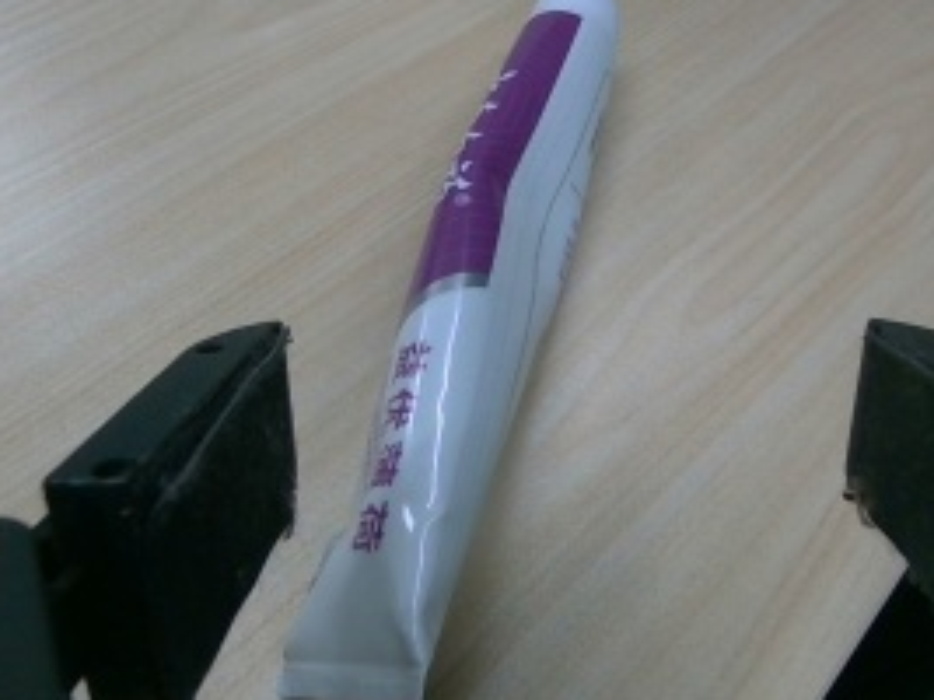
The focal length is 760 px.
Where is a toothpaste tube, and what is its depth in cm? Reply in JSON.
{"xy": [505, 218], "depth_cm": 16.3}
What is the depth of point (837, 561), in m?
0.145
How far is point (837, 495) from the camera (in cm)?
15.4
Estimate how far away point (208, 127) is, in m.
0.217
